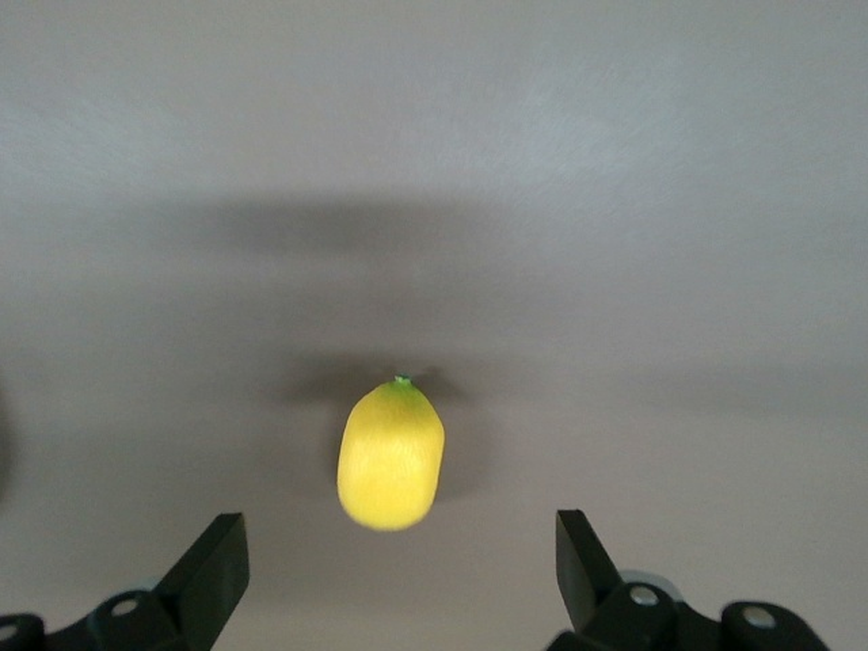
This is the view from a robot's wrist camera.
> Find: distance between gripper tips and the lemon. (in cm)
Approx. 10.9 centimeters.
